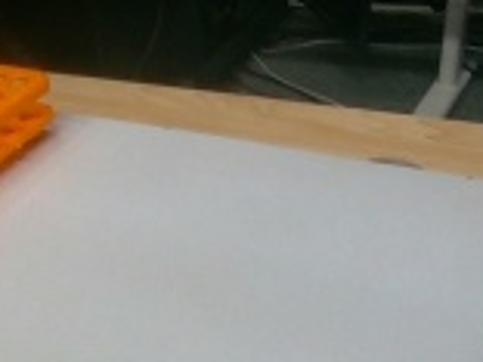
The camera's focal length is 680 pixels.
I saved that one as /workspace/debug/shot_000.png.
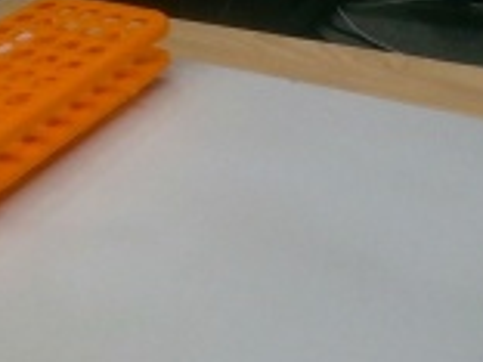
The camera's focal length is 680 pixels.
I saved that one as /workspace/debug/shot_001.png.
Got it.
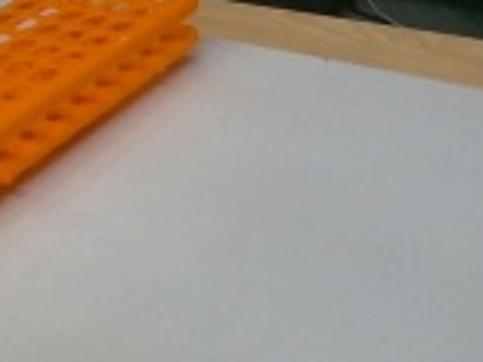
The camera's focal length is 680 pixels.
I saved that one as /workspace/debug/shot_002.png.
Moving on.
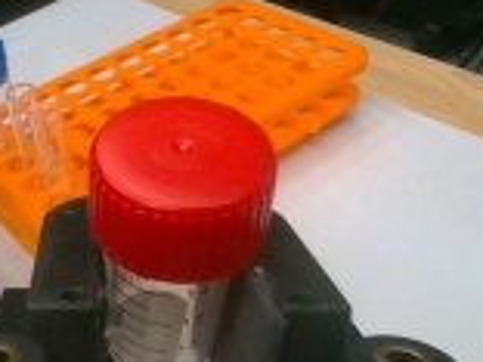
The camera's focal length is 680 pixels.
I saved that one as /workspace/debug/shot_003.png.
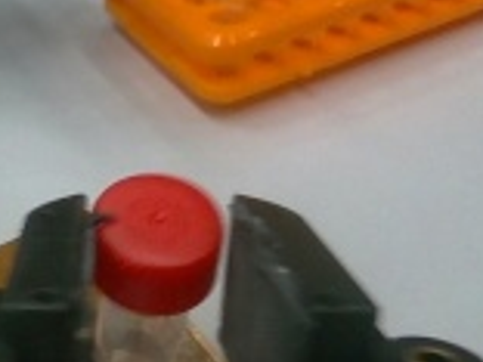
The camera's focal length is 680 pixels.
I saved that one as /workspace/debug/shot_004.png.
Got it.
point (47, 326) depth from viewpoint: 7.0 cm
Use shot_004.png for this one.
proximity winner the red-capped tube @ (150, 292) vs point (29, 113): the red-capped tube @ (150, 292)
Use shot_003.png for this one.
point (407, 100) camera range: 51.3 cm
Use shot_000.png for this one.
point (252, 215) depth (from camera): 40.1 cm
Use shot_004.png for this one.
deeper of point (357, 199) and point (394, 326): point (357, 199)
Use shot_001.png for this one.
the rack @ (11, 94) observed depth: 39.2 cm
